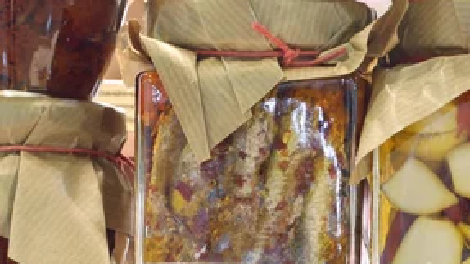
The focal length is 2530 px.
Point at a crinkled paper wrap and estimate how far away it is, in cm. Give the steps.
Pixel: (233, 31)
Edge pixels: (125, 74), (397, 22)
Size in the image = √((397 − 125)² + (74 − 22)²) = 277 px
True size ≈ 9.4 cm
Distance from the camera = focal length × true size ÷ size in the image = 2530 × 9.4 ÷ 277 = 85.9 cm
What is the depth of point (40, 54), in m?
0.899
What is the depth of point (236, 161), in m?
0.854
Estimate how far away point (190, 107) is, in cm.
85.3
